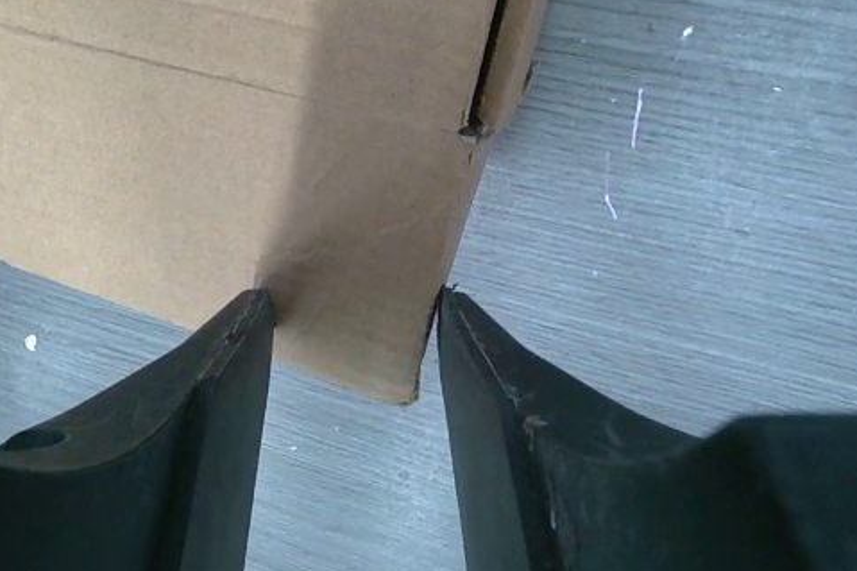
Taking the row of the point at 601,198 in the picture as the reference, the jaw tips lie below it.
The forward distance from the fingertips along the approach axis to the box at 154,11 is 1.4 inches.
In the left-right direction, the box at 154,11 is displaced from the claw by 1.5 inches to the left.
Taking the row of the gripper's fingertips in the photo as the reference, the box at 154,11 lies above it.
